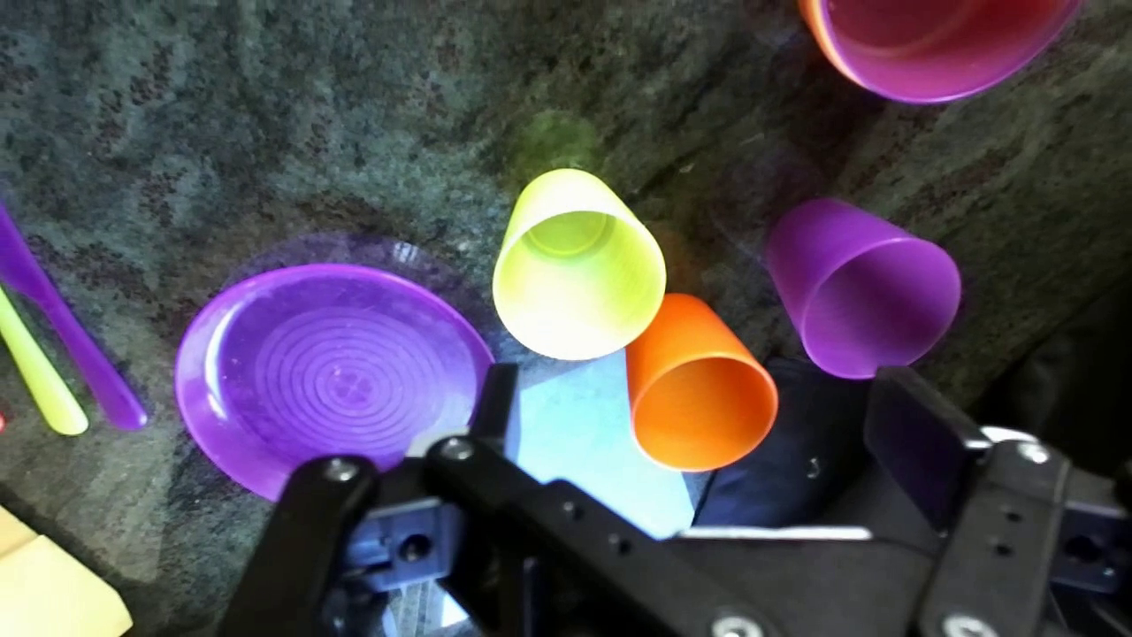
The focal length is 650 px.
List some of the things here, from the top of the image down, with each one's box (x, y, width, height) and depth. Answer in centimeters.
1. purple plastic cup: [799, 0, 283, 103]; 31.1 cm
2. yellow plastic cup: [493, 169, 173, 191]; 36.1 cm
3. purple plastic cup: [766, 199, 195, 181]; 35.9 cm
4. purple plastic utensil: [0, 203, 148, 227]; 34.4 cm
5. purple plastic cup: [175, 265, 318, 236]; 38.8 cm
6. yellow green plastic utensil: [0, 289, 88, 146]; 38.8 cm
7. orange plastic cup: [626, 294, 152, 178]; 37.7 cm
8. yellow sponge: [0, 508, 133, 129]; 42.7 cm

